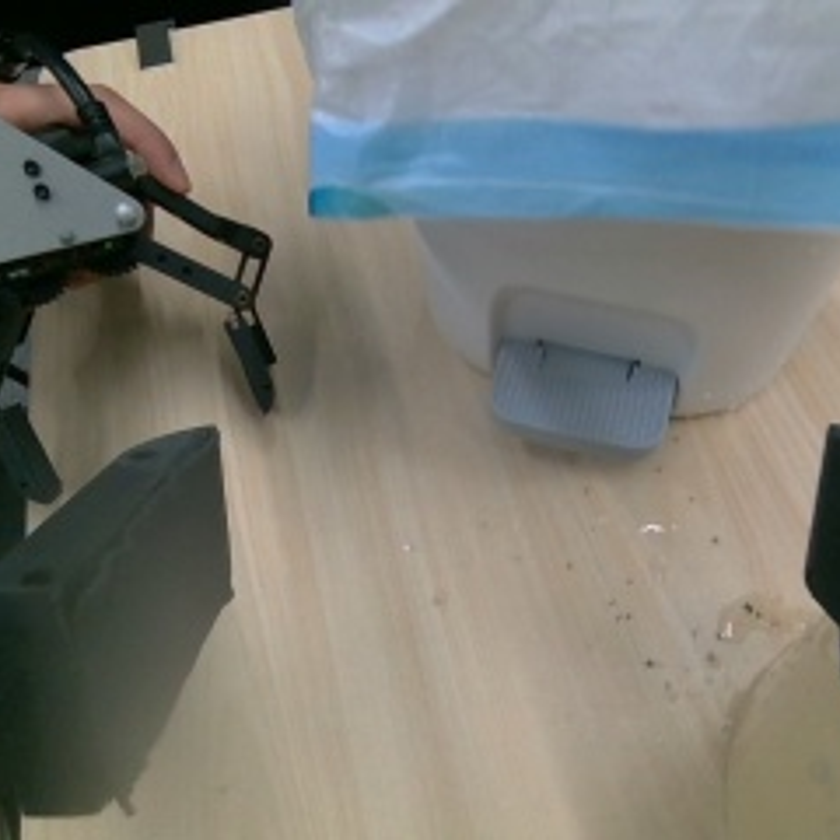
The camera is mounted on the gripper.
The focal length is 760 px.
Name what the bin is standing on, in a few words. a light wood-grain surface
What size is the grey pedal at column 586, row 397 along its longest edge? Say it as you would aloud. seven centimetres
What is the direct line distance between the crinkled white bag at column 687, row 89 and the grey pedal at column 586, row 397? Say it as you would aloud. sixteen centimetres
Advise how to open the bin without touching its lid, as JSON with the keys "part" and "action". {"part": "grey pedal at the base", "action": "press down gently while keeping the bin steady"}
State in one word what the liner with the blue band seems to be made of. plastic
